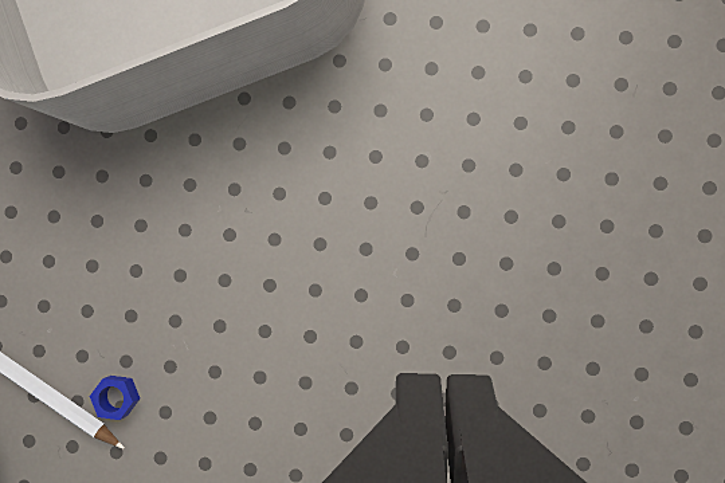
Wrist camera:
Relative to the end effector, the pencil near 28,383 falls on the left.
To line up with the nut near 104,403, the gripper must shift left.
The lateral correction needed for pixel 376,215 is to the left.
Lining my fingers up with pixel 577,340 takes a sideways move of seventy-nine millimetres right.
The along-axis distance from the fingertips to the nut near 104,403 works out to one hundred ninety-four millimetres.
The gap from the gripper tips to pixel 300,374 is around two hundred thirty-five millimetres.
Going by the hand-eye camera, the hand must shift toward the nut near 104,403 down.
